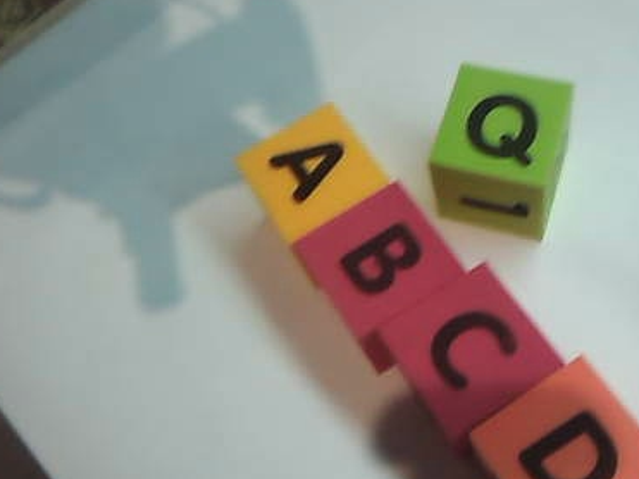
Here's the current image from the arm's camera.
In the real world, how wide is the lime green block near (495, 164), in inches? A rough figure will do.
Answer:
That'd be about 2 inches.
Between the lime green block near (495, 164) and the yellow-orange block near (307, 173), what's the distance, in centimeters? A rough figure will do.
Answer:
~8 centimeters
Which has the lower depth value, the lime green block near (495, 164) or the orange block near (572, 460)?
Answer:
The orange block, I think.
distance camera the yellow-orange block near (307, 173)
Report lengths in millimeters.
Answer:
The depth is 320 millimeters.
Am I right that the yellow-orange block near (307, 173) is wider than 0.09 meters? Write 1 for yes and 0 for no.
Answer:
0
